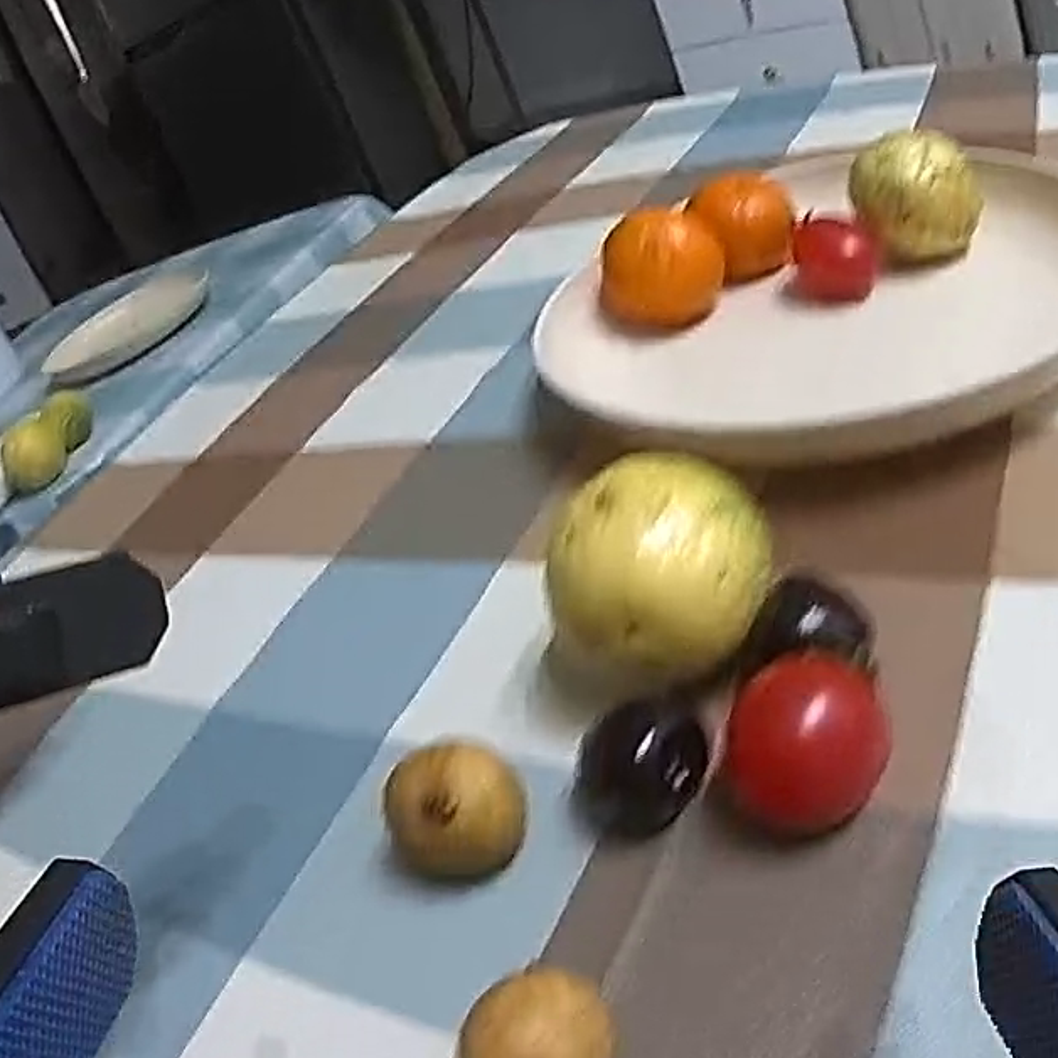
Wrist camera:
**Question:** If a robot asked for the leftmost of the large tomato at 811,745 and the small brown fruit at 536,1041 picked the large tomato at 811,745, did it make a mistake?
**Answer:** yes

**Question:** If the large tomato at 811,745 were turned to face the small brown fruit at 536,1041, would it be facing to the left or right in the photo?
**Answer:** left

